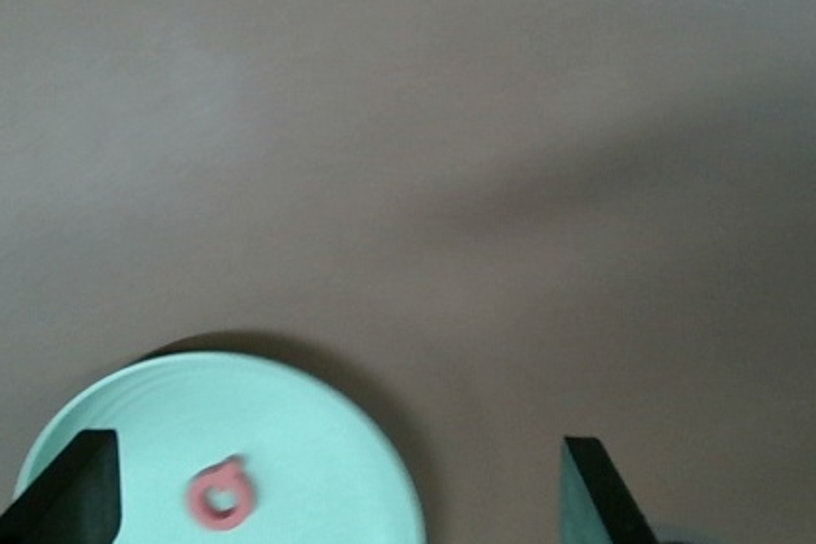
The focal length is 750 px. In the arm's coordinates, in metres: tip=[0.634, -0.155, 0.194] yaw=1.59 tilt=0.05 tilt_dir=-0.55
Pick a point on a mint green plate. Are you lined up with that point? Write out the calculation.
Mint green plate: pixel (347, 494)
Spot straight below the gripper: (379, 265)
Error right in the image ≈ -0.019 m
Error up in the image ≈ -0.118 m
Image right, in the arm's axes = (cos(yaw), sin(yaw)) = (cos(1.59), sin(1.59)) = (-0.019, 1.000)
Image up, in the arm's axes = (-sin(yaw), cos(yaw)) = (-1.000, -0.019)
Move = error right × image right + error up × image up = -0.019 × (-0.019, 1.000) + (-0.118) × (-1.000, -0.019) = (0.118, -0.017) m
Goal = tip + move = (0.634, -0.155) + (0.118, -0.017) = (0.752, -0.172) m
Length of the move = √(0.118² + (-0.017)²) = 0.119 m
Lined up (within 0.02 m)? 0.119 ≥ 0.02, so no
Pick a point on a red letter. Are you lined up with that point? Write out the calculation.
Red letter: pixel (223, 498)
Spot straight below the gripper: (379, 265)
Error right in the image ≈ -0.082 m
Error up in the image ≈ -0.120 m
Image right, in the arm's axes = (cos(yaw), sin(yaw)) = (cos(1.59), sin(1.59)) = (-0.019, 1.000)
Image up, in the arm's axes = (-sin(yaw), cos(yaw)) = (-1.000, -0.019)
Move = error right × image right + error up × image up = -0.082 × (-0.019, 1.000) + (-0.120) × (-1.000, -0.019) = (0.122, -0.080) m
Goal = tip + move = (0.634, -0.155) + (0.122, -0.080) = (0.756, -0.235) m
Length of the move = √(0.122² + (-0.080)²) = 0.146 m
Lined up (within 0.02 m)? 0.146 ≥ 0.02, so no
